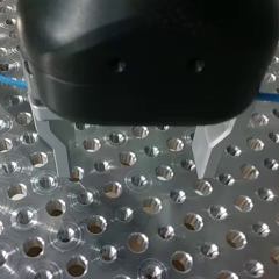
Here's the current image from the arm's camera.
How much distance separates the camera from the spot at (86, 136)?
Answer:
~18.6 centimetres
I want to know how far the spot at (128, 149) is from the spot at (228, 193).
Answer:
~5.4 centimetres
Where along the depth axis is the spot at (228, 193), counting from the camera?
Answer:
~17.7 centimetres
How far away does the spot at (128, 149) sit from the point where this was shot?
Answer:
~18.5 centimetres
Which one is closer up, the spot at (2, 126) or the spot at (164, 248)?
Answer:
the spot at (164, 248)
